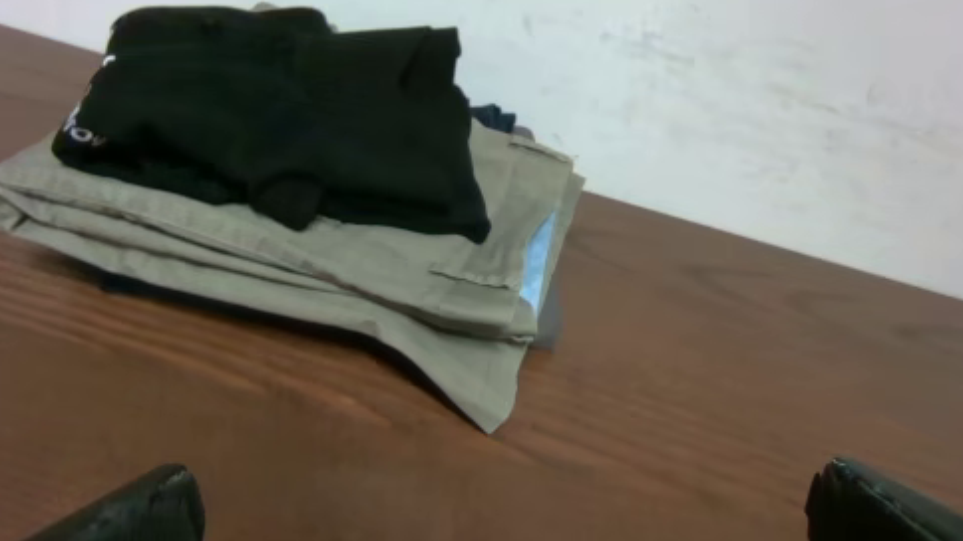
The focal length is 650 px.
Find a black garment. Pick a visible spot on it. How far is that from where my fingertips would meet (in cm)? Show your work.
Where the fingertips would meet: pixel (501, 496), depth ≈ 9.5 cm
Black garment: pixel (253, 108), depth ≈ 32.3 cm
Forward = object depth - fingertip depth = 32.3 - 9.5 = 22.8 cm
Right of the fingertips ≈ -12.6 cm
Down from the fingertips ≈ -11.4 cm
Straight-line distance = √(forward² + right² + down²) = √(22.8² + (-12.6)² + (-11.4)²) = 28.4 cm
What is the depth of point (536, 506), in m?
0.298
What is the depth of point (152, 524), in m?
0.082
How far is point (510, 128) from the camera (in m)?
0.536
